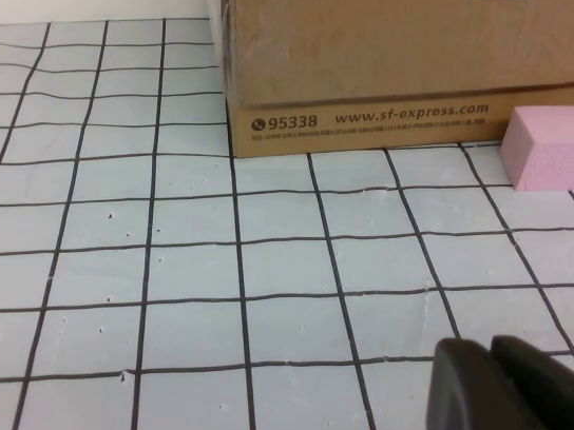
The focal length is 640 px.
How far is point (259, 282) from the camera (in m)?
0.320
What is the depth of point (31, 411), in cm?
26.9
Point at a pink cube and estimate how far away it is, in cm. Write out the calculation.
Position in the image: (542, 148)
Edges: (536, 105), (536, 190)
Size in the image = 190 - 105 = 85 px
Real size ≈ 4.9 cm
Distance = focal length · real size / size in the image = 640 · 4.9 / 85 = 36.9 cm
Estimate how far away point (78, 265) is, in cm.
33.3
